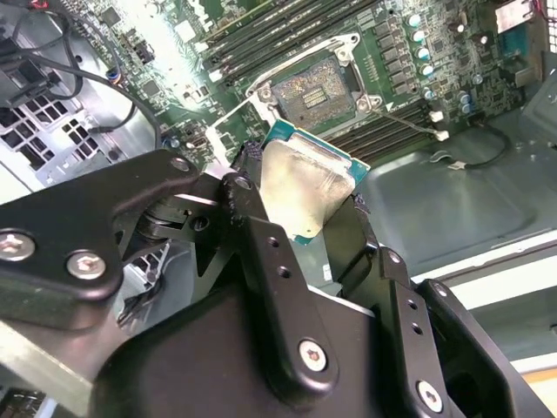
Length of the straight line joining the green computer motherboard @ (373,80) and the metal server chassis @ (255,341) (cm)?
27.3 cm
